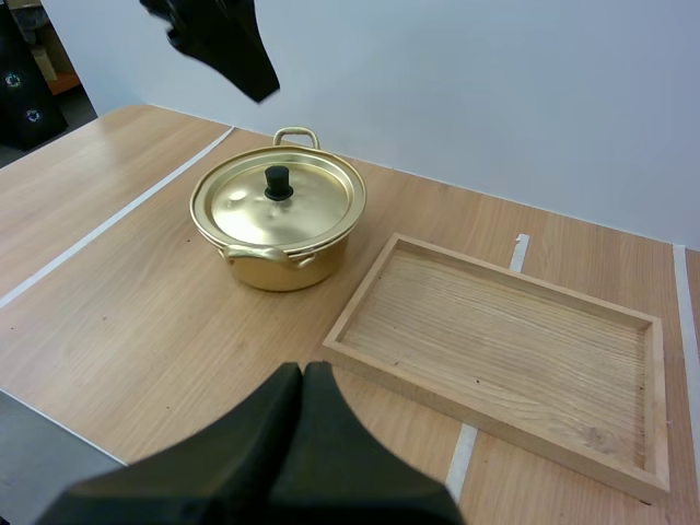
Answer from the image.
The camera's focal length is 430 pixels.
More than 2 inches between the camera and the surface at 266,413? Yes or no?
Yes

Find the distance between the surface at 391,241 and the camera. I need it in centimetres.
44.9 centimetres

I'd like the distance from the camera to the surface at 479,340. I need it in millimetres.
380 millimetres

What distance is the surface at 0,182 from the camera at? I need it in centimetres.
55.8 centimetres

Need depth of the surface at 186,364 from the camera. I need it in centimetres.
36.9 centimetres

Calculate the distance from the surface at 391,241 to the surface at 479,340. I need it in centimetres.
13.7 centimetres

